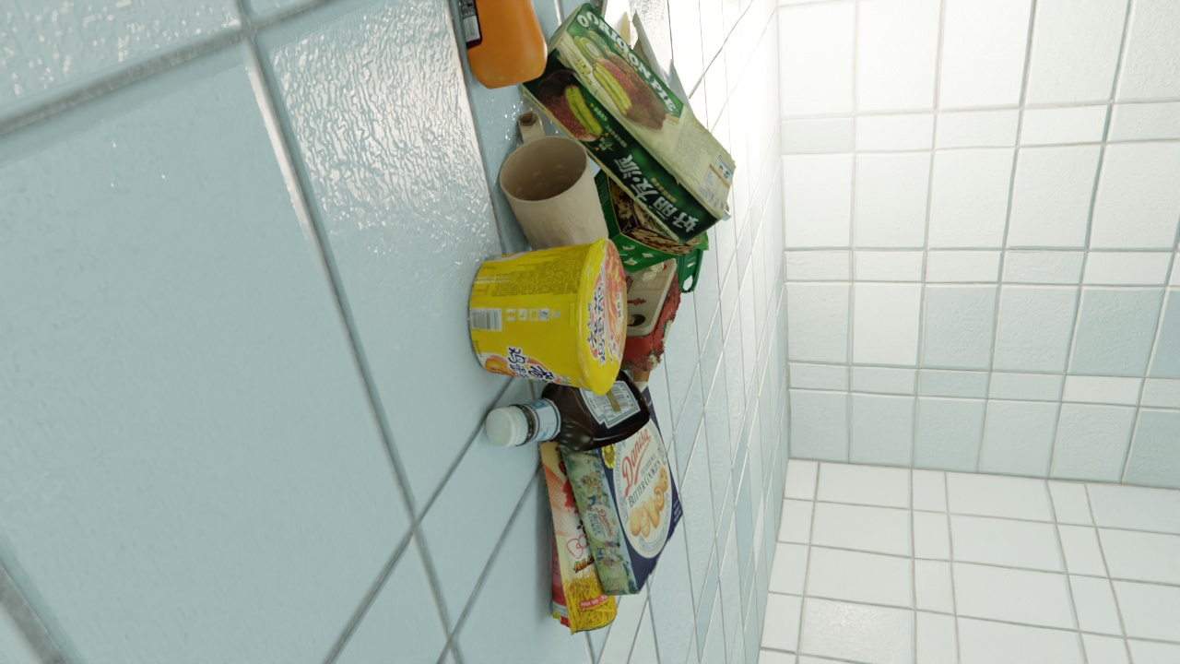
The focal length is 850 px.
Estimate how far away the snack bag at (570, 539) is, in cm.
94.2
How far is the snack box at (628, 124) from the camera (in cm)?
86.6
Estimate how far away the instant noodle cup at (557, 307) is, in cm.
75.9
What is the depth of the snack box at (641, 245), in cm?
95.3
